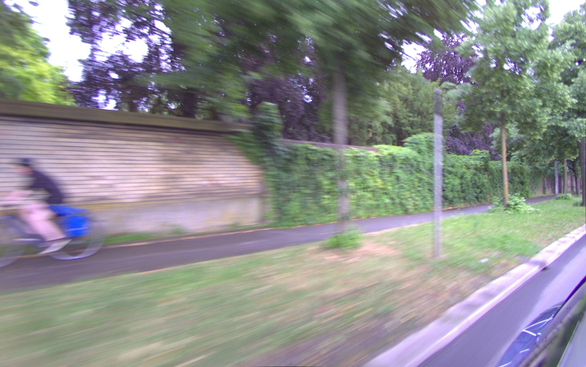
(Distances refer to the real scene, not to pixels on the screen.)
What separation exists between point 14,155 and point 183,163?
9.64 feet

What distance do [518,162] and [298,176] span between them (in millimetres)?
22669

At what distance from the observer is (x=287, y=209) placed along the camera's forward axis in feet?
27.9

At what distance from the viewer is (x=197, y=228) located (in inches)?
288

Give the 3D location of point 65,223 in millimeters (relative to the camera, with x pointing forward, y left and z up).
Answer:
(4882, 3597, -672)

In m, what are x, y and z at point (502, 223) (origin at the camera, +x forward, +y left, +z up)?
(8.59, -6.04, -1.18)

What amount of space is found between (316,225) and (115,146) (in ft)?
17.8

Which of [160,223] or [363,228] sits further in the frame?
[363,228]

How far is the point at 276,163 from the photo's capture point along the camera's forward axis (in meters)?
8.57

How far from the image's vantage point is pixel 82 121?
583 cm

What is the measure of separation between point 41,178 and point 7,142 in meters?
1.40

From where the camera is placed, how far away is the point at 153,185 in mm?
6713

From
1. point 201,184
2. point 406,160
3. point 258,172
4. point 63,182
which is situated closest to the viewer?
point 63,182

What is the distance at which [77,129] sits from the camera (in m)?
5.79

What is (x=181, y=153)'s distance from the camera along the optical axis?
7.11 m

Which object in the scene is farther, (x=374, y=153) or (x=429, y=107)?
(x=429, y=107)

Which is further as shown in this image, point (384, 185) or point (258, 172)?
point (384, 185)

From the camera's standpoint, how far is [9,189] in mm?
5228

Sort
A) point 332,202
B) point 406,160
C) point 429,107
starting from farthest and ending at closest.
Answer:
point 429,107
point 406,160
point 332,202

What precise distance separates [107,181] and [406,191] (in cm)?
1083

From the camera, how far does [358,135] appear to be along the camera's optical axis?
17.4 metres

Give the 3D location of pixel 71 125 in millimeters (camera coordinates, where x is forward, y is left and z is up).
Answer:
(5741, 4125, 991)

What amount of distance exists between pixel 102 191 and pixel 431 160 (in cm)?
1373
